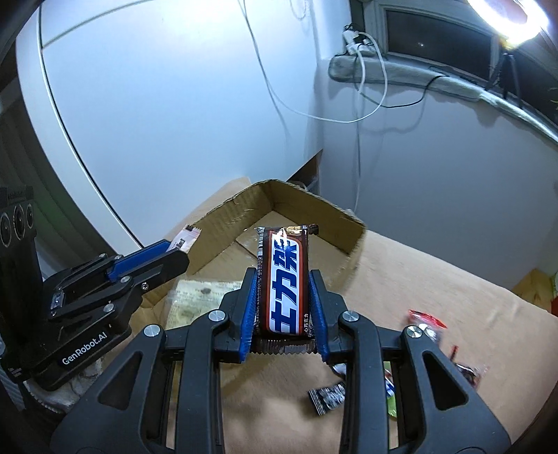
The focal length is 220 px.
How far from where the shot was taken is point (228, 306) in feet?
0.281

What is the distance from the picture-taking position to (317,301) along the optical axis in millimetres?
90

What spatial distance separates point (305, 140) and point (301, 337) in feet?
1.944

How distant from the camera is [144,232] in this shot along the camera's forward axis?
0.311m

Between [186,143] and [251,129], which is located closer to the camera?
[186,143]

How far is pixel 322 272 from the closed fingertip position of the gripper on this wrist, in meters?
0.133

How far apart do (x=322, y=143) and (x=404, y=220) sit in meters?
0.391

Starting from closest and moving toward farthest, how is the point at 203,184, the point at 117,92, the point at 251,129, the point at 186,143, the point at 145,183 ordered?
the point at 117,92, the point at 145,183, the point at 186,143, the point at 203,184, the point at 251,129

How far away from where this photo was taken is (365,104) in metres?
0.510

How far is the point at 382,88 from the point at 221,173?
463mm

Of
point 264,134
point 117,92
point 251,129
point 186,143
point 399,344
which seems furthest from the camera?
point 264,134

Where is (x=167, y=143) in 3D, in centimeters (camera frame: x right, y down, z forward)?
(-17.9, -12.3, 29.2)

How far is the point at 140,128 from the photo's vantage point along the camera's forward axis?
0.800ft

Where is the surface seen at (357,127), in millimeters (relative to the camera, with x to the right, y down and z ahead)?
(233, -281, 577)

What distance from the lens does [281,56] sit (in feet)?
1.289

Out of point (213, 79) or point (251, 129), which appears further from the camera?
point (251, 129)

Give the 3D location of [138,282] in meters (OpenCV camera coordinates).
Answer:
(-0.084, 0.036, 0.103)

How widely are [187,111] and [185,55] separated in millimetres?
98

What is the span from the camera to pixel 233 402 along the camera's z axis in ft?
0.511

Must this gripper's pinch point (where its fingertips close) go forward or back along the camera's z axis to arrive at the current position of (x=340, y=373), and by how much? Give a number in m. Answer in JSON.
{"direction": "forward", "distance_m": 0.033}

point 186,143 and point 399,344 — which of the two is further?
point 186,143

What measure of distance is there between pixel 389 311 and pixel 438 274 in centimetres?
9.0

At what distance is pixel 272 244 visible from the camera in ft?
0.376

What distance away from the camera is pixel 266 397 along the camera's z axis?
159 mm

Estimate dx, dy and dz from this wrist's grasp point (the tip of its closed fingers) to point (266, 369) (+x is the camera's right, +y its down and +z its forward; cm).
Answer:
(-1.6, 11.6, 5.3)

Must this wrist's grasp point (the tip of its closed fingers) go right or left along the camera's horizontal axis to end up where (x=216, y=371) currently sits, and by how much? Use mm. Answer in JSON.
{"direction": "left", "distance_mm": 22}

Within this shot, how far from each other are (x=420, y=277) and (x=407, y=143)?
44.1 cm
